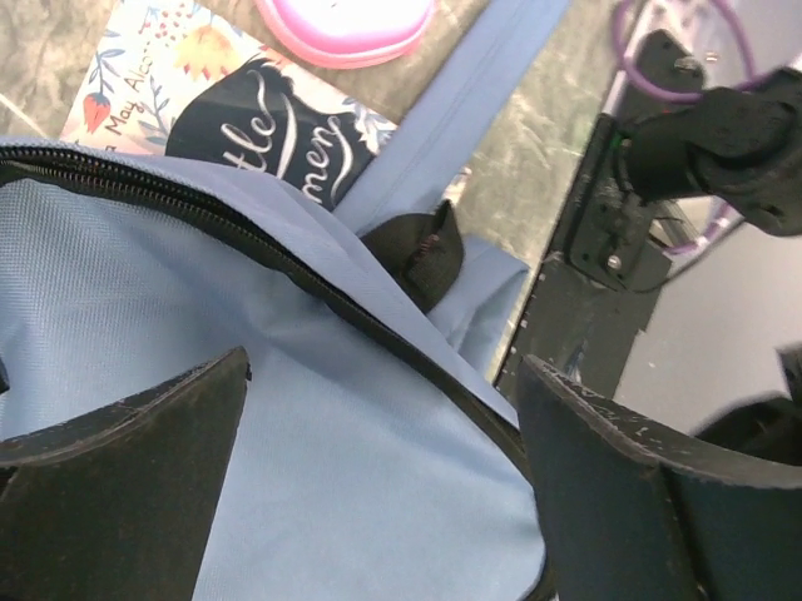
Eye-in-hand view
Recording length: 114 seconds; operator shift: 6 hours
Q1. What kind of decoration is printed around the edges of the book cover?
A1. It has a pattern of flowers and leaves.

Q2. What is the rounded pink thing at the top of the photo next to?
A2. It is next to the book.

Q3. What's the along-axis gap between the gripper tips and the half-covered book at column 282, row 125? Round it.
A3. 0.15 m

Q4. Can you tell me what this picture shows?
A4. A close-up view past two dark gripper fingers of a blue fabric bag with a black zipper, lying partly over a copy of Little Women, with a pink object at the top and some dark equipment on the right.

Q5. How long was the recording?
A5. 114 seconds

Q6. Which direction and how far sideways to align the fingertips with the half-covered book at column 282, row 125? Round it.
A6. left 0.06 m

